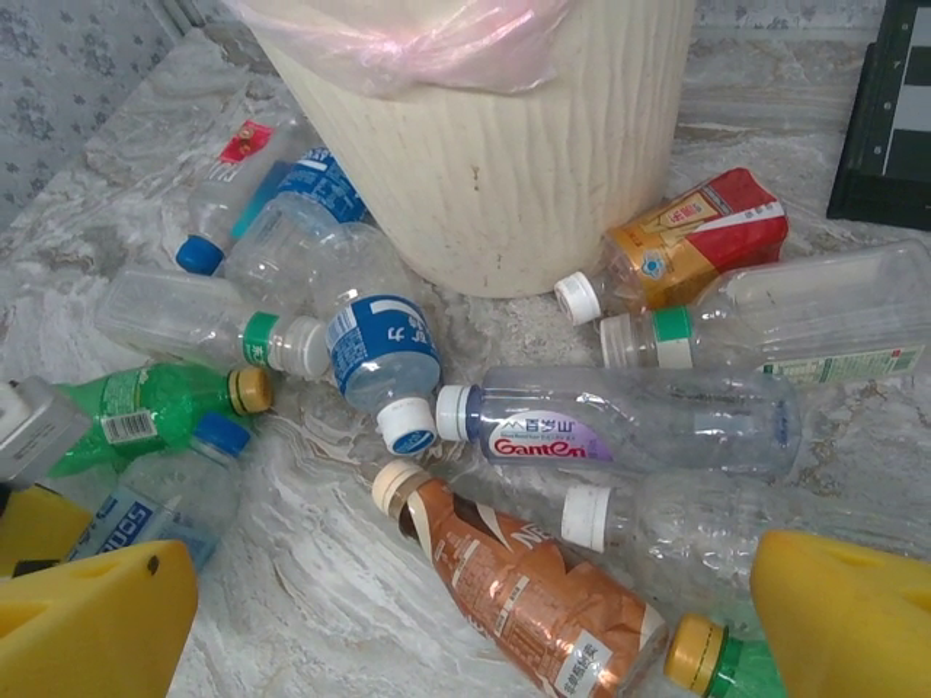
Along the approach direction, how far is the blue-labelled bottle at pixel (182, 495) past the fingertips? Roughly 0.200 meters
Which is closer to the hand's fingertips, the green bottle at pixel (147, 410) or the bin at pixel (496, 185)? The bin
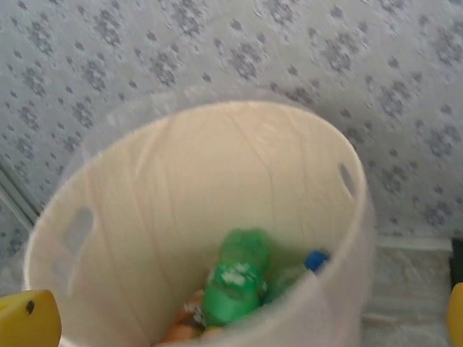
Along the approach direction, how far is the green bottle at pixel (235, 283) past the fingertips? Roughly 0.251 meters
